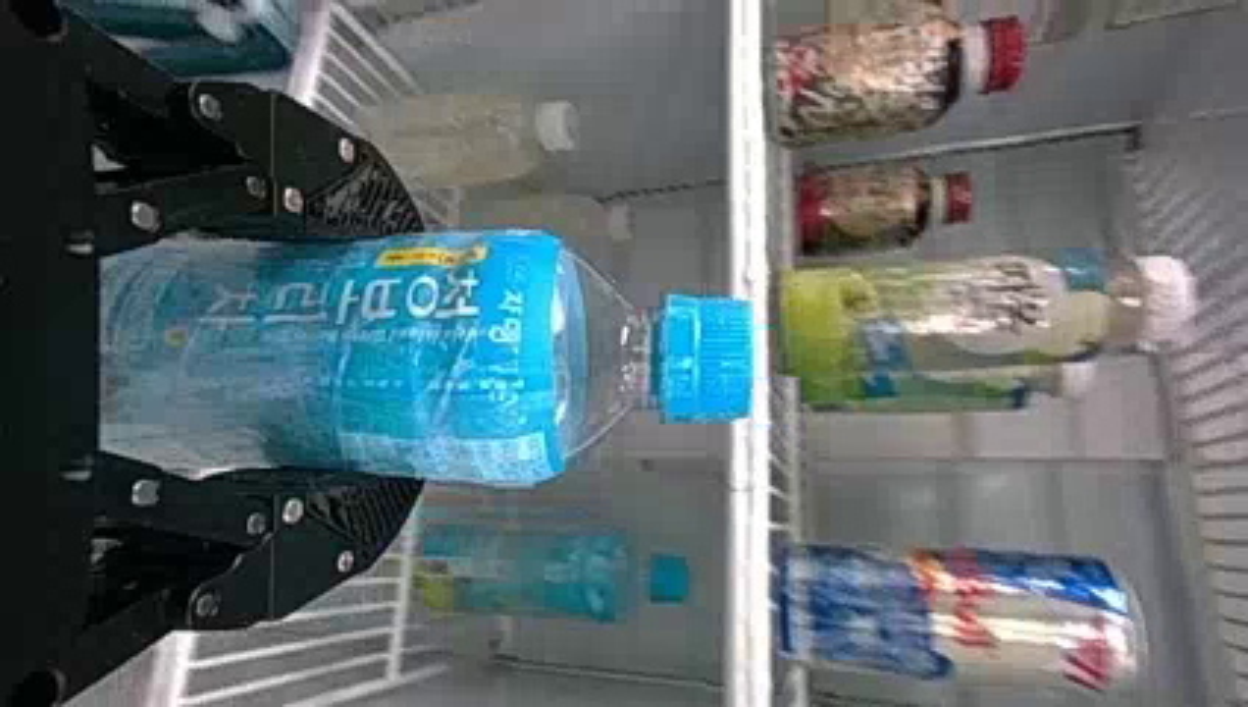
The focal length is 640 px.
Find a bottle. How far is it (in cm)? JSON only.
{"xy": [440, 357], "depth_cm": 13.7}
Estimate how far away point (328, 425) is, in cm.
14.5
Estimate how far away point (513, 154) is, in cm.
42.3
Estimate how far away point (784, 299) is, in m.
0.318
